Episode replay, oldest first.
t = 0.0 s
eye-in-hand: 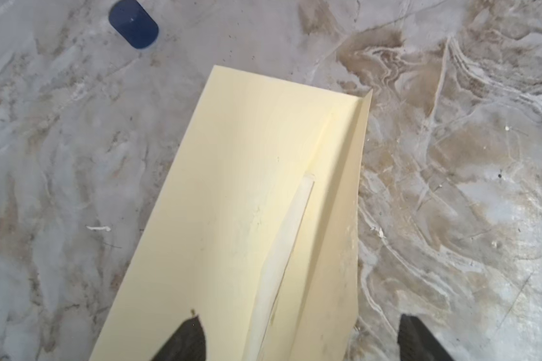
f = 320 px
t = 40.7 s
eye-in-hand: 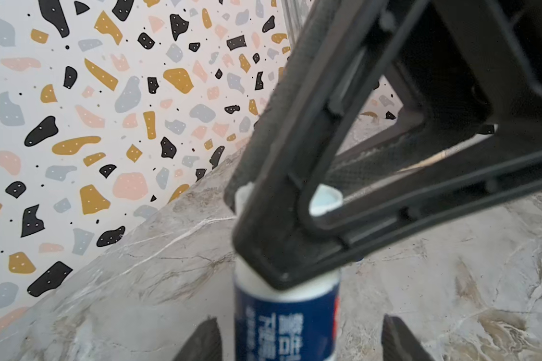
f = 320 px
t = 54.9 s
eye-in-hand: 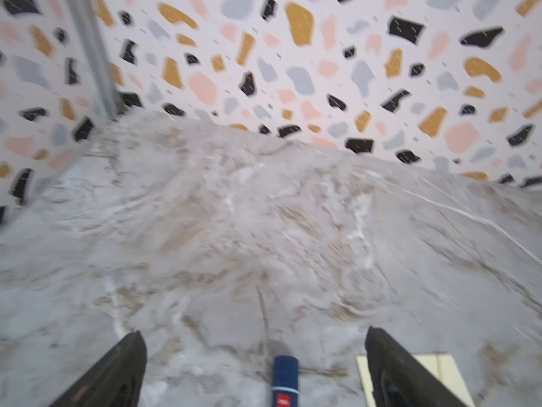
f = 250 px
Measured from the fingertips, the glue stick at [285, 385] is 6.8 inches away.
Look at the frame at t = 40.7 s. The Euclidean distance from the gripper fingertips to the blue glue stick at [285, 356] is 1.1 inches.
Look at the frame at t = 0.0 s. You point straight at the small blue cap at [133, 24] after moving 4.8 inches left and 2.5 inches up.
